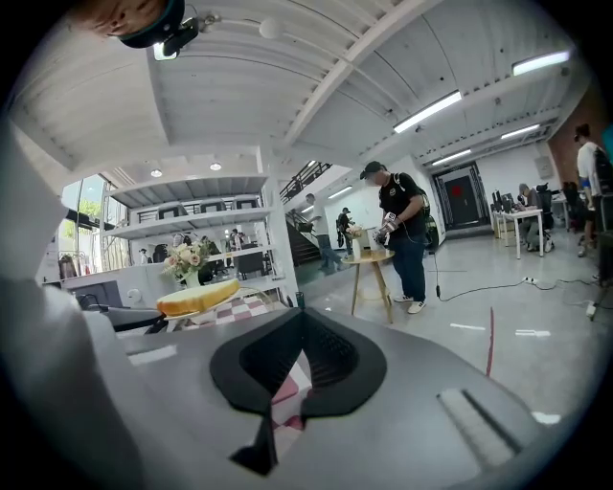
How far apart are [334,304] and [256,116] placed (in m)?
2.913

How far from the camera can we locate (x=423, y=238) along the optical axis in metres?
1.130

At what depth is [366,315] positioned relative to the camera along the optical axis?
55.28 inches

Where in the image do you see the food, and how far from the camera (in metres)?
(198, 300), 0.156 metres

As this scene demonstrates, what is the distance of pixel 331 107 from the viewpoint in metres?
1.719

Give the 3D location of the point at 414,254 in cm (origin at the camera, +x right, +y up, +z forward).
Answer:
(101.8, -16.1, 117.3)

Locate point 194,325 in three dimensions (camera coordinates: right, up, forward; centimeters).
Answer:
(-41.2, -33.0, 40.9)

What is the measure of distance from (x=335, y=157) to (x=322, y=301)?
287.3 cm

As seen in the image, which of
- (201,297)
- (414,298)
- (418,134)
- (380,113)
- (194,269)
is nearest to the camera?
(201,297)

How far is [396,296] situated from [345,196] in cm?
385.7

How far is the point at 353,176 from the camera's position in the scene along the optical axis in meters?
4.093

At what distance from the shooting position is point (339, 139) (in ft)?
8.294

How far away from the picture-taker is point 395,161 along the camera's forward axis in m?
3.328

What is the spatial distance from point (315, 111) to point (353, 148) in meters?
1.666

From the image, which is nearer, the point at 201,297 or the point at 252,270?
the point at 201,297

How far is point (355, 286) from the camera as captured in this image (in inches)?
61.06

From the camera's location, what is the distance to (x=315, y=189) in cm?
476.6
